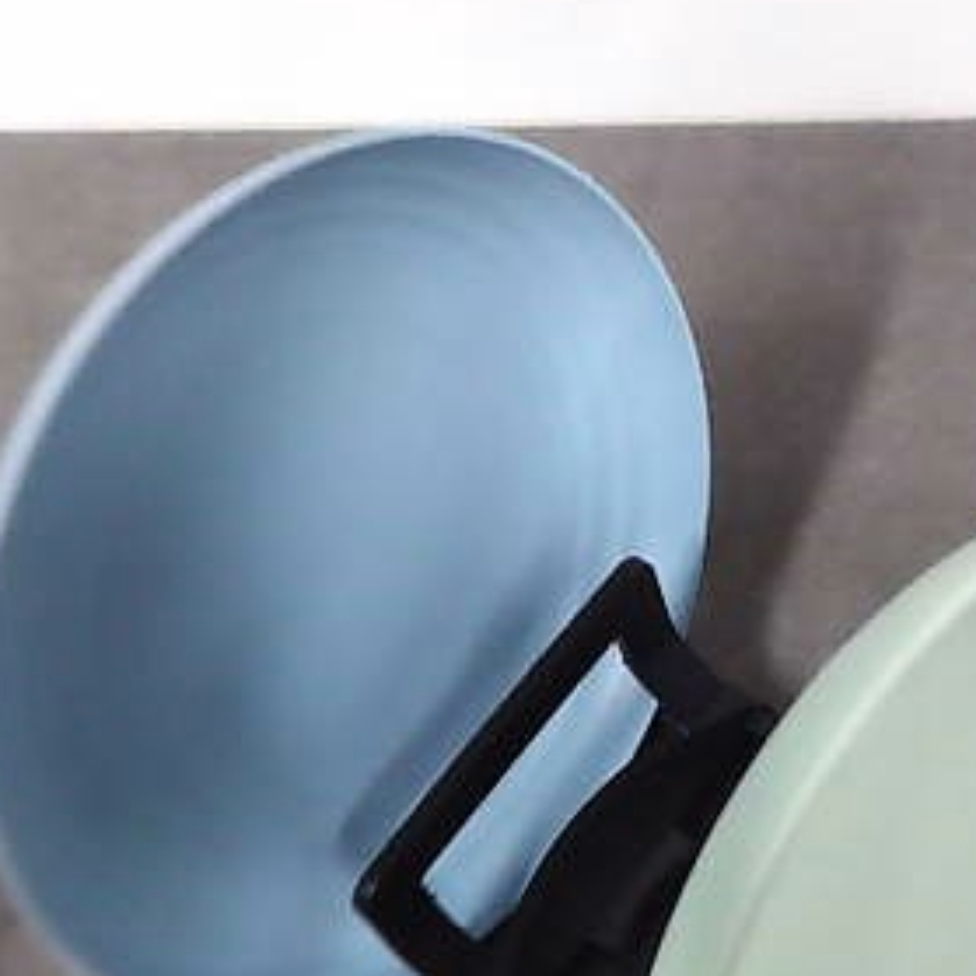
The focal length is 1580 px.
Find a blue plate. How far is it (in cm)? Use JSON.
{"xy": [348, 435], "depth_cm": 34.6}
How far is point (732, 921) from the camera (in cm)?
21.3
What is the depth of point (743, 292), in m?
0.489
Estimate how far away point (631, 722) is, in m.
0.405
